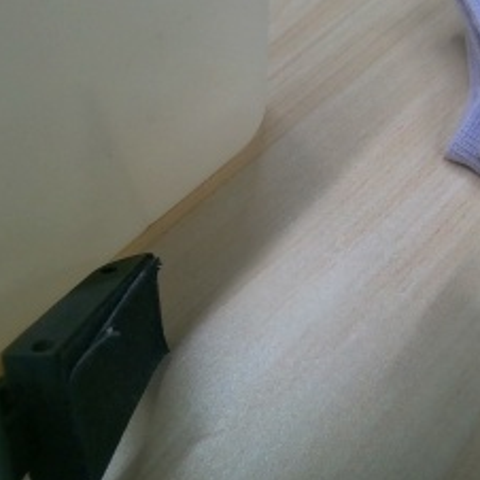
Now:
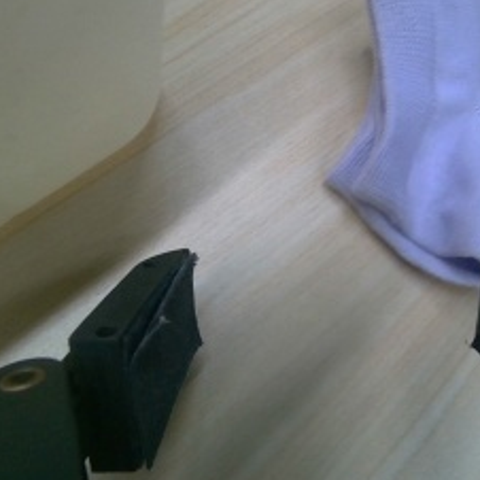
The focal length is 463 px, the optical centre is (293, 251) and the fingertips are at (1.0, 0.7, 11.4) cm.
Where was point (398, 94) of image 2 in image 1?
out of view
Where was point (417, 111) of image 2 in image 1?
out of view
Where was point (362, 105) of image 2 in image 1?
[464, 83]
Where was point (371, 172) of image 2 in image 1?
out of view
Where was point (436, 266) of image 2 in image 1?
out of view
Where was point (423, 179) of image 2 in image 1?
out of view
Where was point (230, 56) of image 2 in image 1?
[323, 65]
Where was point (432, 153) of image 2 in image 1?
out of view
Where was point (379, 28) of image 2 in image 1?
[468, 0]
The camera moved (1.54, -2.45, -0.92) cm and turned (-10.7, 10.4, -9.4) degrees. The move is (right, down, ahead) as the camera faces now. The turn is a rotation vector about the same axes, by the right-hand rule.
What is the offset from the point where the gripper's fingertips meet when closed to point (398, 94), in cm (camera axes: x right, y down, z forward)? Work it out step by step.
Match in image 1: out of view, so can't triangulate
Depth by eye: about 13.2 cm
Right of the camera = (x - centre x) * depth / focal length = (398 - 293) * 13.2 / 463 = 3.0 cm
Down from the camera = (y - centre y) * depth / focal length = (94 - 251) * 13.2 / 463 = -4.5 cm
From the fingertips = (right, down, depth) - fingertips = (3.0, -4.5, 13.2) - (1.0, 0.7, 11.4) = (2.0, -5.2, 1.8) cm
Between the fingers? no
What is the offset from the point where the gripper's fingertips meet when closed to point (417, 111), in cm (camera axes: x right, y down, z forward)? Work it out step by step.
Match in image 1: out of view, so can't triangulate
Depth by eye: about 13.5 cm
Right of the camera = (x - centre x) * depth / focal length = (417 - 293) * 13.5 / 463 = 3.6 cm
Down from the camera = (y - centre y) * depth / focal length = (111 - 251) * 13.5 / 463 = -4.1 cm
From the fingertips = (right, down, depth) - fingertips = (3.6, -4.1, 13.5) - (1.0, 0.7, 11.4) = (2.6, -4.8, 2.1) cm
Between the fingers? no
